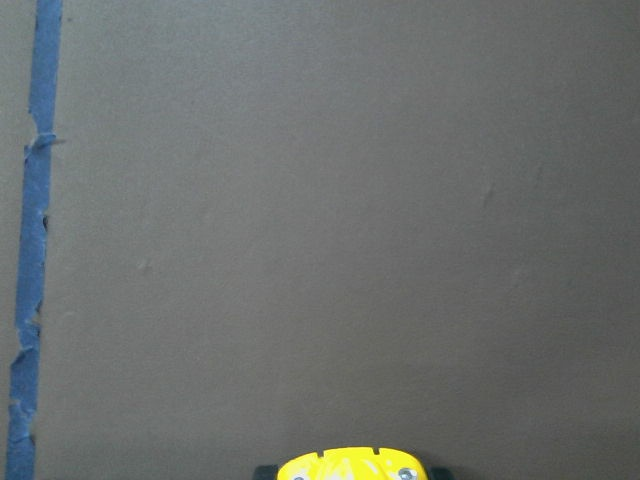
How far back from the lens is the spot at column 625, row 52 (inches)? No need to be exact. 7 in
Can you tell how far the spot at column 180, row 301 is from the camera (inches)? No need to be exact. 7 in
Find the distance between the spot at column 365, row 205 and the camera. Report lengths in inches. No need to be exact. 7 in
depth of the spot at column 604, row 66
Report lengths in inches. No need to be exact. 7 in
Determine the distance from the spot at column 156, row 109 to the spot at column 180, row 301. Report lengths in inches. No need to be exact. 3 in
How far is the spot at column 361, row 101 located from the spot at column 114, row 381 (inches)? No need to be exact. 5 in
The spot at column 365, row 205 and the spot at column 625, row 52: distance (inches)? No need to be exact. 4 in
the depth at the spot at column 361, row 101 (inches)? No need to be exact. 7 in
